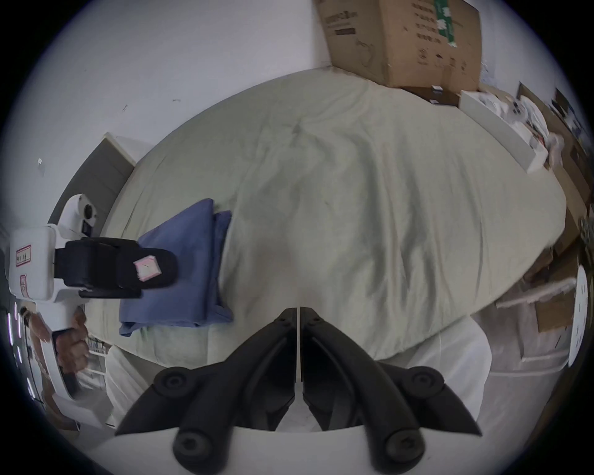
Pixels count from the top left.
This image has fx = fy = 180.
Input: Next: the point at (143, 229) or the point at (273, 107), which is closer to the camera?
Output: point at (143, 229)
Input: how far is the point at (405, 179) from the point at (143, 229) in real life
I need it in metres.
Output: 0.569
Input: Please tell me the depth of the point at (316, 91) as seen from the camera. I need it in metres.
Output: 0.436
Input: Estimate how far from the lens the point at (386, 333) is. I need it in metres.
Output: 0.139
Input: From the viewpoint of this shot, is the point at (242, 202) under 0.1 m away?
Output: no
